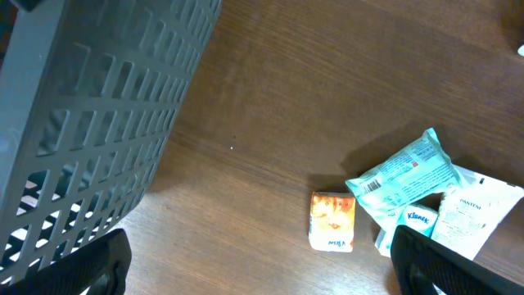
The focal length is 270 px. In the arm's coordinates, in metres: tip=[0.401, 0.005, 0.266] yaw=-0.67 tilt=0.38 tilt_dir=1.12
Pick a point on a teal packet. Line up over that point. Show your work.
Teal packet: at (417, 173)
Spot straight below the gripper: (279, 156)
Error right in the image ≈ 0.167 m
Error up in the image ≈ -0.012 m
Image right, in the arm's axes = (cos(yaw), sin(yaw)) = (cos(-0.67), sin(-0.67)) = (0.784, -0.621)
Image up, in the arm's axes = (-sin(yaw), cos(yaw)) = (0.621, 0.784)
Move = error right * image right + error up * image up = 0.167 * (0.784, -0.621) + (-0.012) * (0.621, 0.784) = (0.123, -0.113) m
New position = tip + move = (0.401, 0.005) + (0.123, -0.113) = (0.524, -0.108) m
Distance to move = sqrt(0.123^2 + (-0.113)^2) = 0.167 m
Already lined up (within 0.02 m)? 0.167 >= 0.02, so no
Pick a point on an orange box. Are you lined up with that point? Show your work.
Orange box: at (332, 215)
Spot straight below the gripper: (279, 156)
Error right in the image ≈ 0.069 m
Error up in the image ≈ -0.073 m
Image right, in the arm's axes = (cos(yaw), sin(yaw)) = (cos(-0.67), sin(-0.67)) = (0.784, -0.621)
Image up, in the arm's axes = (-sin(yaw), cos(yaw)) = (0.621, 0.784)
Move = error right * image right + error up * image up = 0.069 * (0.784, -0.621) + (-0.073) * (0.621, 0.784) = (0.009, -0.100) m
New position = tip + move = (0.401, 0.005) + (0.009, -0.100) = (0.410, -0.095) m
Distance to move = sqrt(0.009^2 + (-0.100)^2) = 0.100 m
Lined up (within 0.02 m)? 0.100 >= 0.02, so no
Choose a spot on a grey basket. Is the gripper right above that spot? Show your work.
Grey basket: at (102, 56)
Spot straight below the gripper: (279, 156)
Error right in the image ≈ -0.103 m
Error up in the image ≈ 0.083 m
Image right, in the arm's axes = (cos(yaw), sin(yaw)) = (cos(-0.67), sin(-0.67)) = (0.784, -0.621)
Image up, in the arm's axes = (-sin(yaw), cos(yaw)) = (0.621, 0.784)
Move = error right * image right + error up * image up = -0.103 * (0.784, -0.621) + 0.083 * (0.621, 0.784) = (-0.029, 0.129) m
New position = tip + move = (0.401, 0.005) + (-0.029, 0.129) = (0.372, 0.134) m
Distance to move = sqrt((-0.029)^2 + 0.129^2) = 0.132 m
Lined up (within 0.02 m)? 0.132 >= 0.02, so no
